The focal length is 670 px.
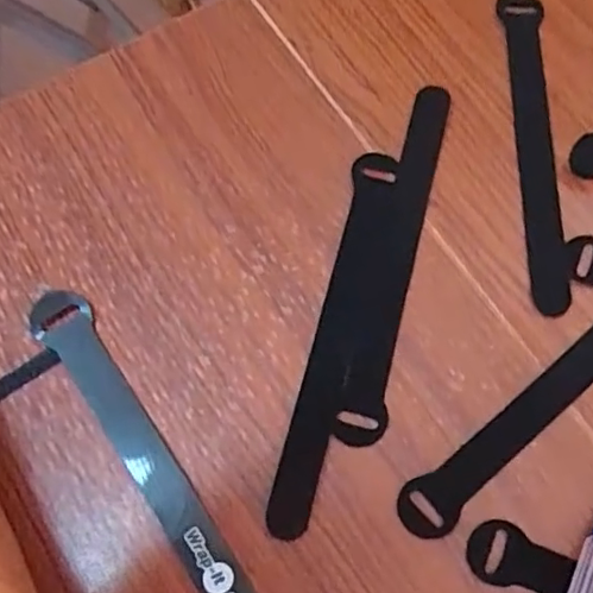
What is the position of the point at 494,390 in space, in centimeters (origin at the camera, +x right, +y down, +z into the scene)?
(9.4, 4.4, 30.9)

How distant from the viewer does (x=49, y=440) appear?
1.025ft

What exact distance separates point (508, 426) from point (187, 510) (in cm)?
15.1

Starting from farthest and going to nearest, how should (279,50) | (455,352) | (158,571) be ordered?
1. (279,50)
2. (455,352)
3. (158,571)

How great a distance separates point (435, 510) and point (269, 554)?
0.248 feet

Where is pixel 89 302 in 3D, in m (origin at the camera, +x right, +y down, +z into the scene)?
(-0.100, 0.004, 0.340)

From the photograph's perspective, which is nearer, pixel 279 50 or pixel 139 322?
pixel 139 322

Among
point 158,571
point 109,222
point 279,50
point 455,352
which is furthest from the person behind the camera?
point 279,50

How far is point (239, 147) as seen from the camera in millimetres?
374

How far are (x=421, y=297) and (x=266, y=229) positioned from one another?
87 millimetres

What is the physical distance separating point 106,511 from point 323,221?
17.3 centimetres

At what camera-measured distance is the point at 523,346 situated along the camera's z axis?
317 mm

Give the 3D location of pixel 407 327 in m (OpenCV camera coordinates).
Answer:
(0.054, 0.015, 0.324)

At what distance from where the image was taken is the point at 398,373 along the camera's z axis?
316 mm

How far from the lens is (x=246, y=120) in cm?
37.8

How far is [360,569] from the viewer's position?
284mm

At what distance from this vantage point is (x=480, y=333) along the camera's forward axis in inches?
12.67

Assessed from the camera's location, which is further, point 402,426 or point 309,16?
point 309,16

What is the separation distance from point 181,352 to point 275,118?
0.140 m

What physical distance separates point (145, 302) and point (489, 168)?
0.190m

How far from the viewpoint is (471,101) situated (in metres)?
0.379

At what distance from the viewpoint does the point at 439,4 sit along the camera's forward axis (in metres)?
0.397

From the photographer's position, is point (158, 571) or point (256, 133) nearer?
point (158, 571)
